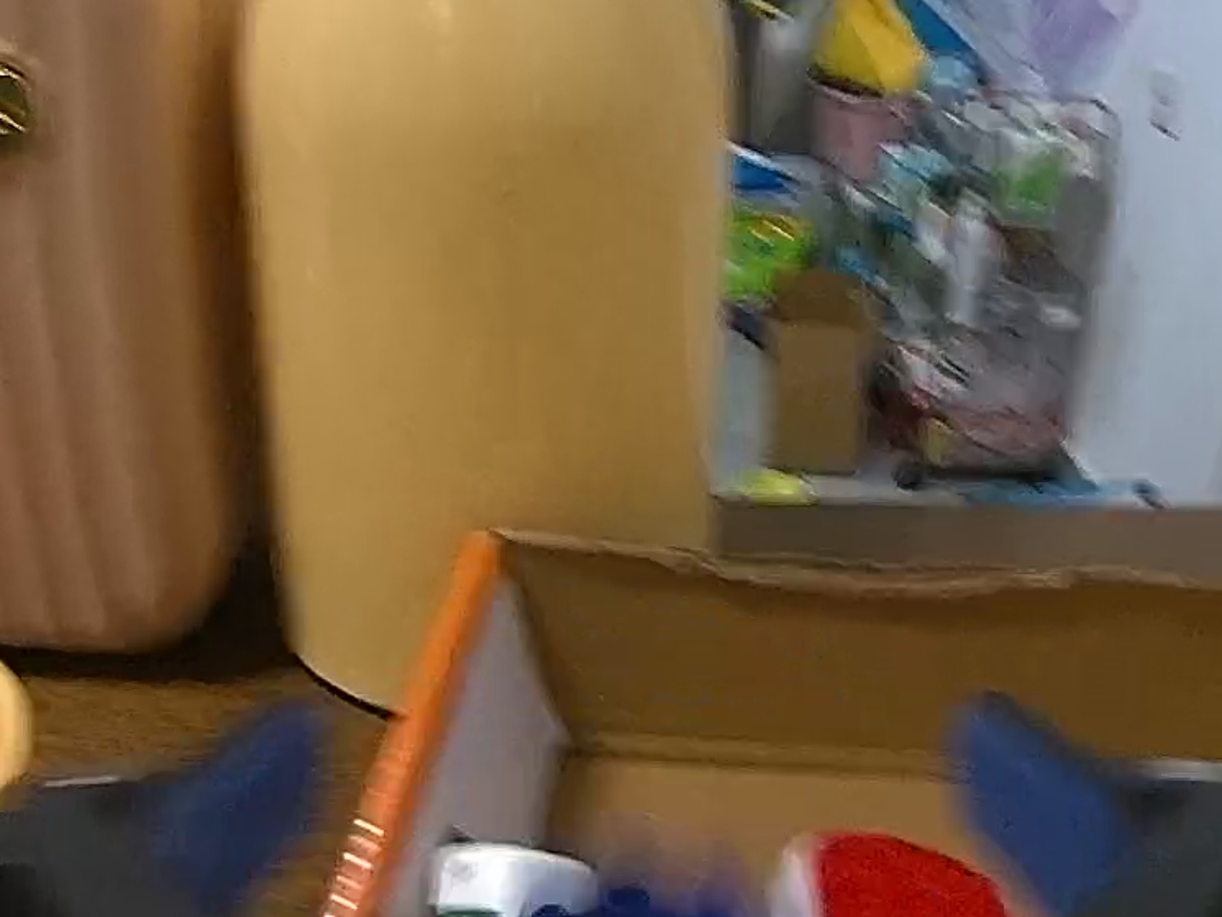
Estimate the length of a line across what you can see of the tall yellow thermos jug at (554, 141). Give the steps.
Physical size ≈ 12.8 cm
Endpoints: (245, 110), (723, 158)
Size in pixels = √((723 − 245)² + (158 − 110)²) = 480 px
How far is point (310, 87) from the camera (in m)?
0.288
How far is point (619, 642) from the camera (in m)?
0.317
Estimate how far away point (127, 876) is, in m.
0.080
